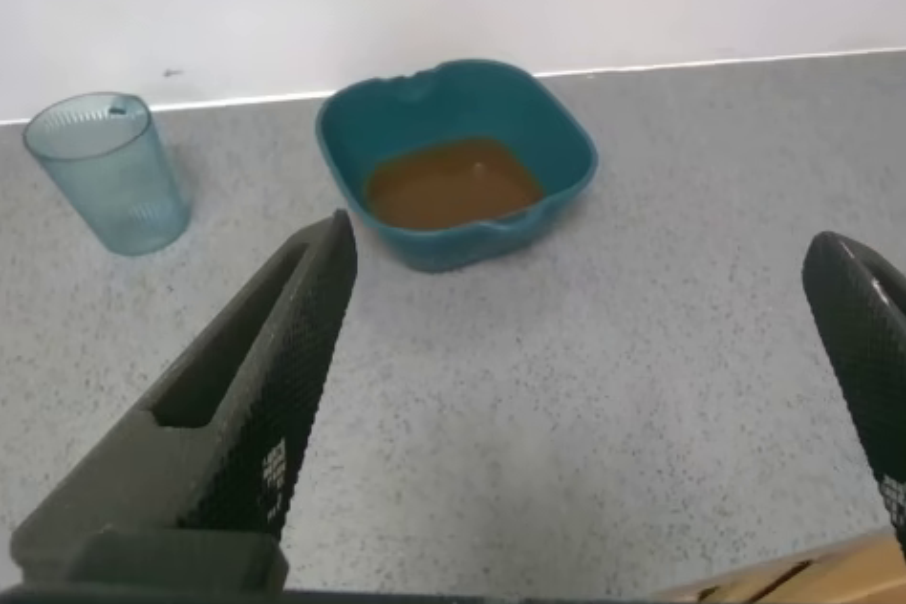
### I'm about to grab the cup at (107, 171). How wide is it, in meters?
Around 0.081 m, I'd say.

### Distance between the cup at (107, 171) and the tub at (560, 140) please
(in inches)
It comes to 14.0 in.

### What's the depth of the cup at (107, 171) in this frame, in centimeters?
44.8 cm from the camera.

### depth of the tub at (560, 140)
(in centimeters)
55.6 cm or so.

